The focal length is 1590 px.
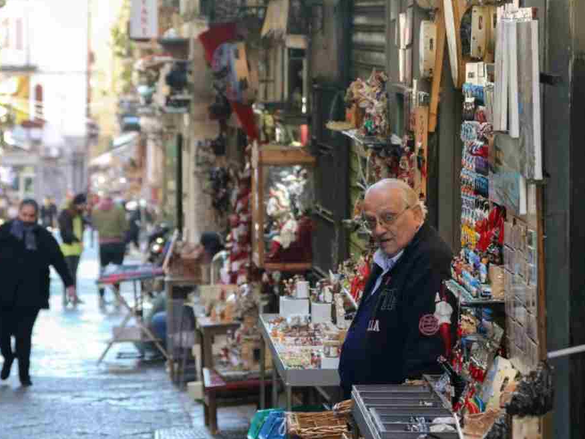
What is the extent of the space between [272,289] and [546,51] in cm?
811

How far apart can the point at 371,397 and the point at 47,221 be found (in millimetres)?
39756

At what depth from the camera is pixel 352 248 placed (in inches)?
484

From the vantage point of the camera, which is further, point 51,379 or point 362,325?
point 51,379

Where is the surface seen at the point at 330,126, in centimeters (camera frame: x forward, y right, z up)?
(1086, 26, 63)

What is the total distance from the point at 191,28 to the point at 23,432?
14.8 m

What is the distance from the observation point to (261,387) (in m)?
10.2

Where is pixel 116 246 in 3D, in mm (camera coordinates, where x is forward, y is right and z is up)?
(24434, -2715, -423)

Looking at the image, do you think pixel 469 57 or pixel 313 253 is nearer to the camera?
pixel 469 57

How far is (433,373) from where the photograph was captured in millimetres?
6630

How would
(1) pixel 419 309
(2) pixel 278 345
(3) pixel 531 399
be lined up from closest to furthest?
(3) pixel 531 399
(1) pixel 419 309
(2) pixel 278 345

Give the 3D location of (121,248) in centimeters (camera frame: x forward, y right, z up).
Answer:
(2447, -264, -44)

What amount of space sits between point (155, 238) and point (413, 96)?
15.5 m

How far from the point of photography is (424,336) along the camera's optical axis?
671cm

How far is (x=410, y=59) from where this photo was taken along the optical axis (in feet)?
30.2

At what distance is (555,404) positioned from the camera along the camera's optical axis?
6103mm

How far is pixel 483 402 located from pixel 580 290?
0.55 meters

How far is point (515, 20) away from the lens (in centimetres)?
557

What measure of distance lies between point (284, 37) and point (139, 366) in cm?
424

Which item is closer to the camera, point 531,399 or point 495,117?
point 531,399

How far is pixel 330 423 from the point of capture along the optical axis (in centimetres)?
737

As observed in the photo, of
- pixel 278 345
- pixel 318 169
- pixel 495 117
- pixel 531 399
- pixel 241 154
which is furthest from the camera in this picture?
pixel 241 154

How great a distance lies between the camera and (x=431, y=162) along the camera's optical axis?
8719mm
